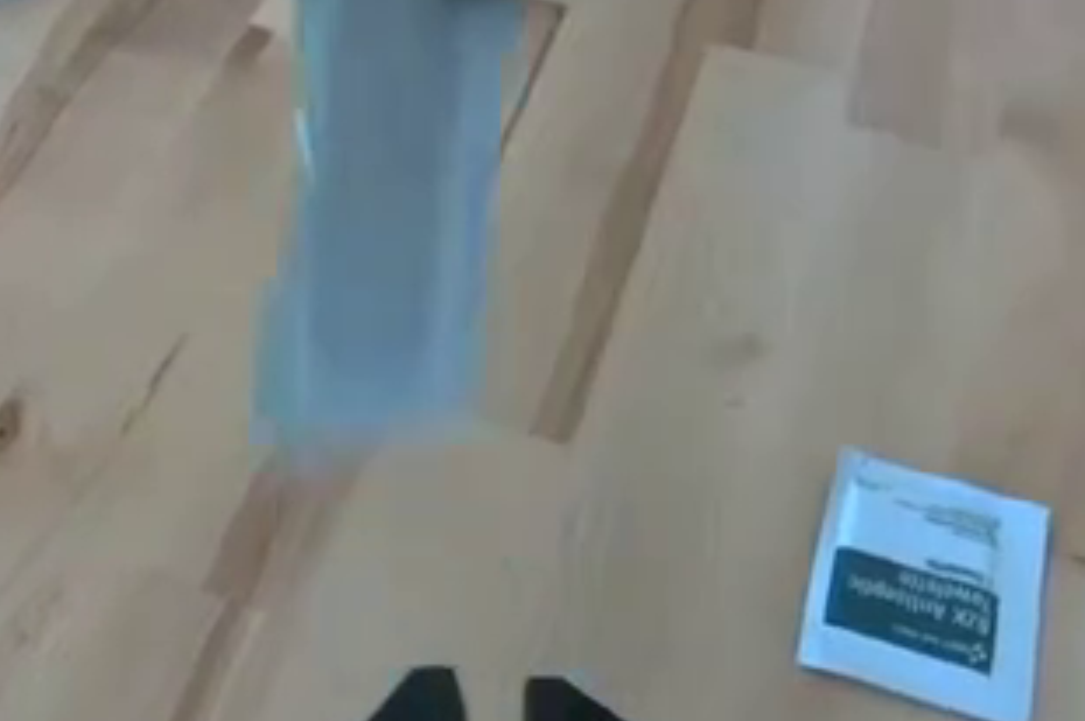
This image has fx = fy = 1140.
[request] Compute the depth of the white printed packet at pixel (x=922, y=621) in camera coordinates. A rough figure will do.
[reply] About 0.25 m.
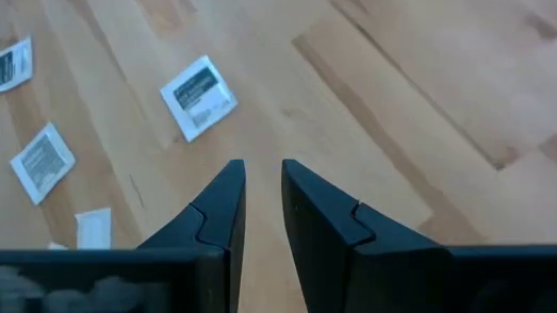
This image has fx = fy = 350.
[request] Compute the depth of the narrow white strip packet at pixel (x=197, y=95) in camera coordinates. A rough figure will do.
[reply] About 0.28 m.
